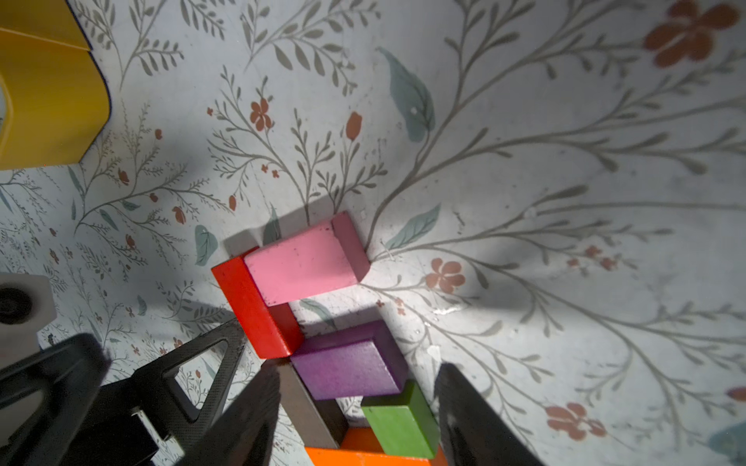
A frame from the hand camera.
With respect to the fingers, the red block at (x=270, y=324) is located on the left.
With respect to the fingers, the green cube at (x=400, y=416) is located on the right.
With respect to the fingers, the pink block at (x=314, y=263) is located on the left.
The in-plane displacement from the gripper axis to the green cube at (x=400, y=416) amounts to 18mm right and 47mm down.
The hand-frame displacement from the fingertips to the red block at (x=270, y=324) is 52mm left, 23mm down and 46mm forward.
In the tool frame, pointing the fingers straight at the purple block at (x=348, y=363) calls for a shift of 8mm left and 29mm down.
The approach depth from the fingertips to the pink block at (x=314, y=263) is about 37mm.
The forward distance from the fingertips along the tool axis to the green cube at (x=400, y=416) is 14mm.
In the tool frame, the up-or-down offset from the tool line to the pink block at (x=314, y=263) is 22mm up.
